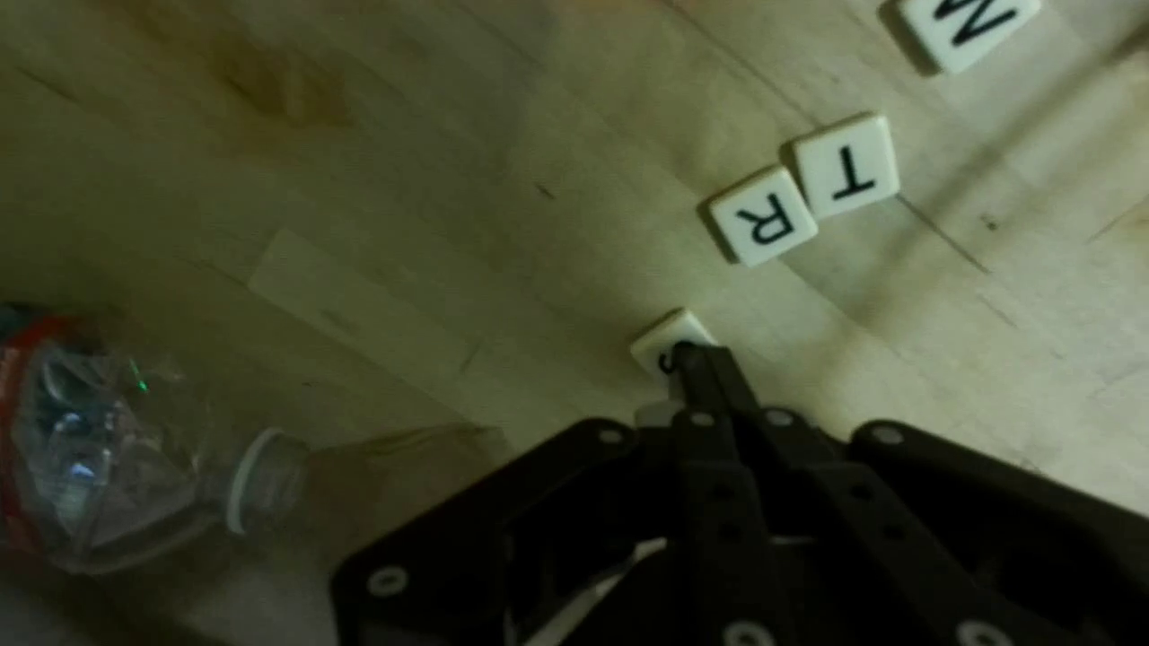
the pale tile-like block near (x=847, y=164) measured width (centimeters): 2
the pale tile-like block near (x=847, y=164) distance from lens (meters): 0.14
